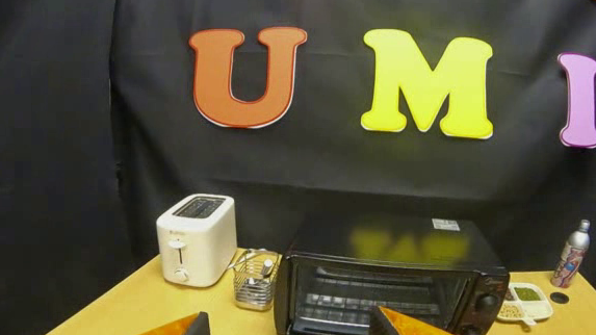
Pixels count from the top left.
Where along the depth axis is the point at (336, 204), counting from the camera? ~0.779 m.
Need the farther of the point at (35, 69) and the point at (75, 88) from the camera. The point at (75, 88).
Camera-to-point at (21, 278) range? ~0.537 m.
